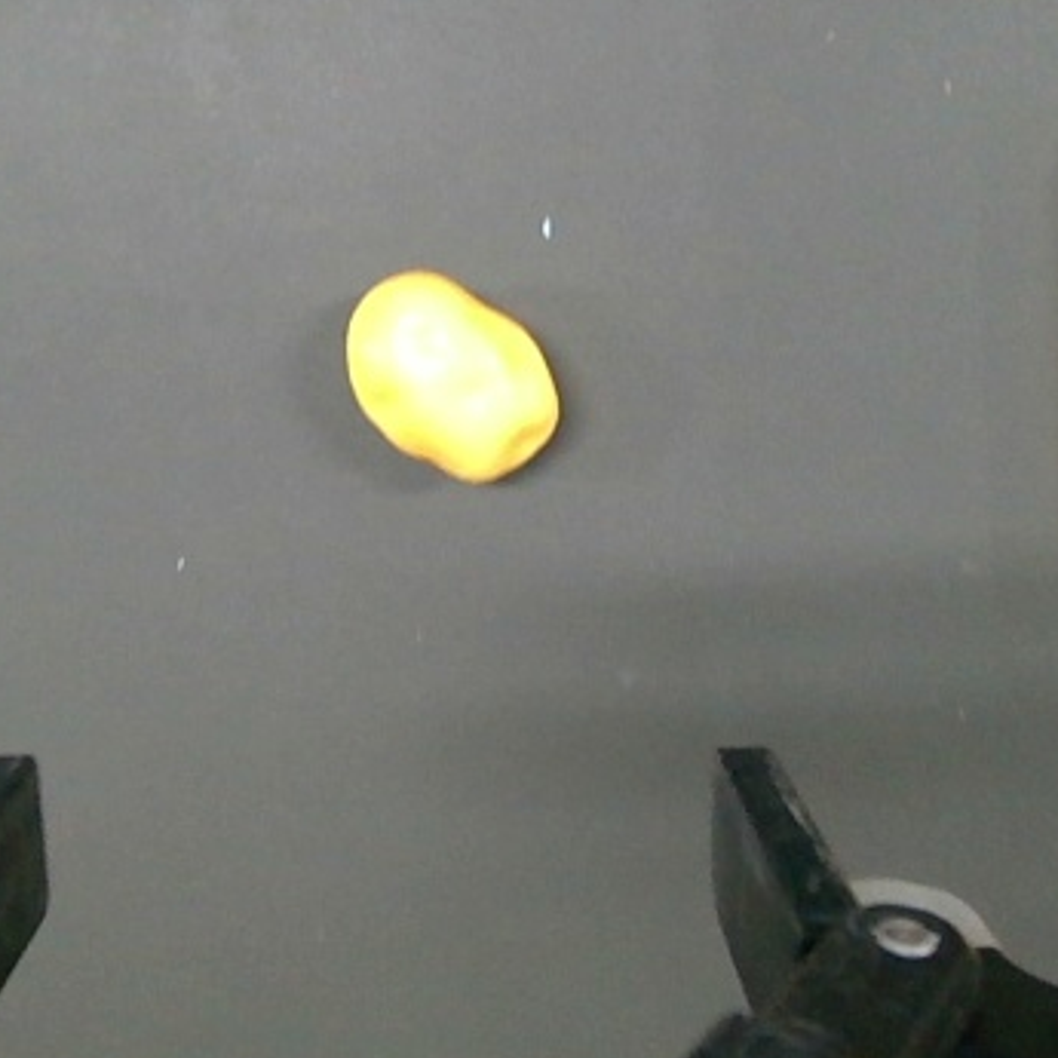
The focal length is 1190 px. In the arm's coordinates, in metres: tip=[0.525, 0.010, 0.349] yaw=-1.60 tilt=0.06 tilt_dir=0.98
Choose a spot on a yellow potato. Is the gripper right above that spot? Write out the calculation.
Yellow potato: at (452, 378)
Spot straight below the gripper: (474, 479)
Error right in the image ~ -0.006 m
Error up in the image ~ 0.047 m
Image right, in the arm's axes = (cos(yaw), sin(yaw)) = (cos(-1.60), sin(-1.60)) = (-0.029, -1.000)
Image up, in the arm's axes = (-sin(yaw), cos(yaw)) = (1.000, -0.029)
Move = error right * image right + error up * image up = -0.006 * (-0.029, -1.000) + 0.047 * (1.000, -0.029) = (0.047, 0.005) m
Target = tip + move = (0.525, 0.010) + (0.047, 0.005) = (0.572, 0.015) m
Length of the move = sqrt(0.047**2 + 0.005**2) = 0.047 m
Lined up (within 0.02 m)? 0.047 >= 0.02, so no
